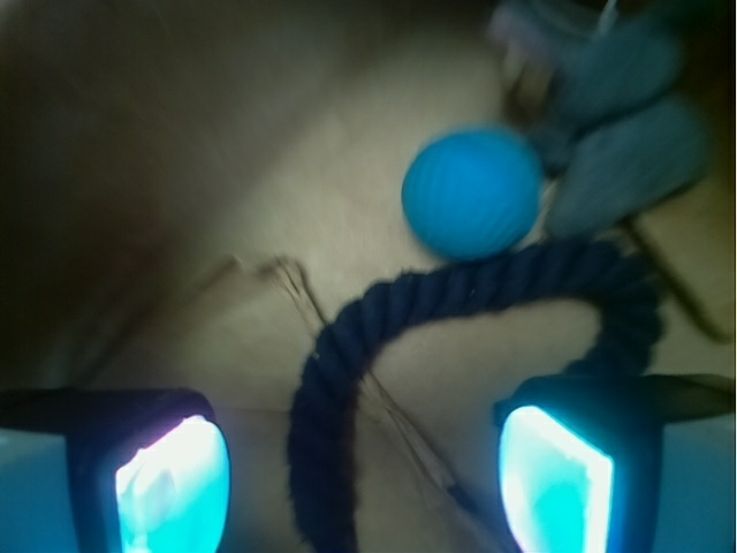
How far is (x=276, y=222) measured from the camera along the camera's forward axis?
136mm

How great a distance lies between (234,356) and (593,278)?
0.119 metres

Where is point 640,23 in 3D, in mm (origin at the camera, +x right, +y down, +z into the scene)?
(77, -68, 89)

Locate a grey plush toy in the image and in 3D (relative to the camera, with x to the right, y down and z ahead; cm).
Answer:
(628, 114), at (7.7, -4.6, 9.8)

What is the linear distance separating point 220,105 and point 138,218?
0.148 ft

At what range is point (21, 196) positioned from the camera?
0.085m

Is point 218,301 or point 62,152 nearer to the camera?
point 62,152

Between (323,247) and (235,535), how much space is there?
0.106 m

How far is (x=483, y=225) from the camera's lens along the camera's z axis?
0.105m

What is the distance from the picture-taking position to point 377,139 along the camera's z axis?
13.5 cm

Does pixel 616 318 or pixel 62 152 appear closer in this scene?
pixel 62 152

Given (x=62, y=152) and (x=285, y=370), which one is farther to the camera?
(x=285, y=370)

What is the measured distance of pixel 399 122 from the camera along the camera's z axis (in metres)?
0.134

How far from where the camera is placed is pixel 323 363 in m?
0.117

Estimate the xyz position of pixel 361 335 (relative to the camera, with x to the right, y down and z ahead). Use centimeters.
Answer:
(0.3, 1.7, 11.9)

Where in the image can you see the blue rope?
[329,379]

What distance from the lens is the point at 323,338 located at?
11.9 cm

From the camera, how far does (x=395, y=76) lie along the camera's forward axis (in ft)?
0.443

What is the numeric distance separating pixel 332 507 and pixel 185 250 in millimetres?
99

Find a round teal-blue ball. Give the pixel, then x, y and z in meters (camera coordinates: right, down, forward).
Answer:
[472, 190], at (0.034, -0.025, 0.103)
